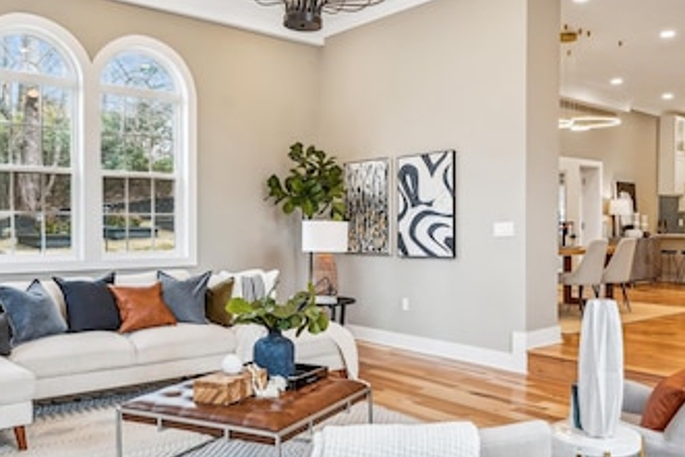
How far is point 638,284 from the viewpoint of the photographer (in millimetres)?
11260

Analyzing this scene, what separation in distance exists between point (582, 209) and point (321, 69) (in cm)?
560

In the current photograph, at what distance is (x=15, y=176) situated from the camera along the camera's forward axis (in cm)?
572

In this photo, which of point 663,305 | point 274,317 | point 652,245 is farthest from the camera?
point 652,245

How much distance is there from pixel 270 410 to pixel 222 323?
2292 millimetres

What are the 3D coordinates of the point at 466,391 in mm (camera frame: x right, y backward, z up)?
(927, -4676, -1214)

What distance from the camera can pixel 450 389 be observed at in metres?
4.75

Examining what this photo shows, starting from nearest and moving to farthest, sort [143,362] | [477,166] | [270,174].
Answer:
1. [143,362]
2. [477,166]
3. [270,174]

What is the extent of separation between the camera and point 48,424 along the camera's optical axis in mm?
4145

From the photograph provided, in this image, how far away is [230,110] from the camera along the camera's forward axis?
6856 mm

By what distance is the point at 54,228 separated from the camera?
5.92 m

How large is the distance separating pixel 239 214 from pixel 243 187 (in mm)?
292

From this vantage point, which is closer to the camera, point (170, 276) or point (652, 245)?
point (170, 276)

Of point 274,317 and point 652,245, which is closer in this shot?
point 274,317

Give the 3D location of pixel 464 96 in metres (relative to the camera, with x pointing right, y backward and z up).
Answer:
(1.11, -5.73, 1.19)

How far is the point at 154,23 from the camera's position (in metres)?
6.38

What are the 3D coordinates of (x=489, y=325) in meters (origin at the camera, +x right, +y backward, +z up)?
(1.29, -5.48, -0.85)

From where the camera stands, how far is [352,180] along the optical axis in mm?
6954

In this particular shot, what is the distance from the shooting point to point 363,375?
5.26 m

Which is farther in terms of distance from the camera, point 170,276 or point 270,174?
point 270,174

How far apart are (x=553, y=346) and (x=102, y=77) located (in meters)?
4.73

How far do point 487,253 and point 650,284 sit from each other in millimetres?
7352

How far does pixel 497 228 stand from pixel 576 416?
3782 millimetres
